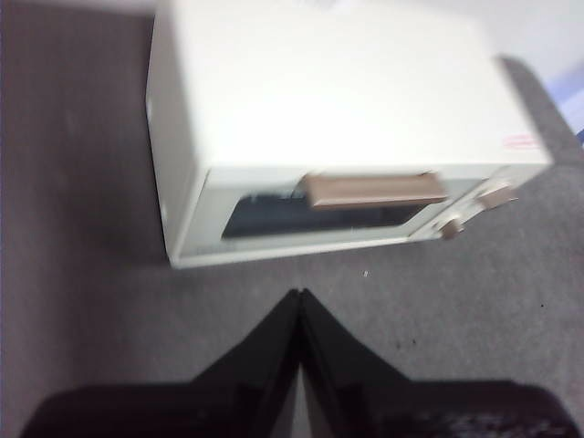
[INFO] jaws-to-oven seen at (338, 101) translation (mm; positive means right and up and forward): [32, 42, 251]
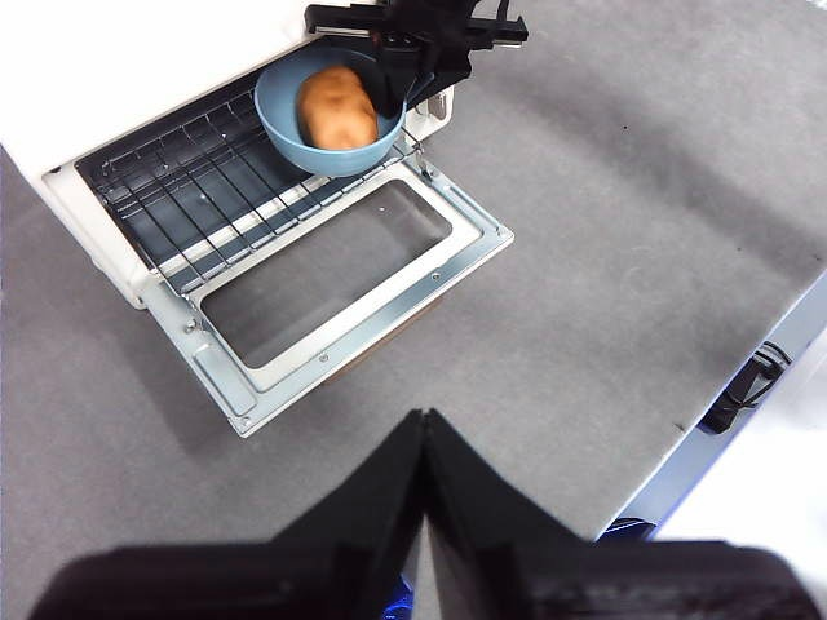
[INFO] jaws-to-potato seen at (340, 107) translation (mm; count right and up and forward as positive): [-67, 59, 388]
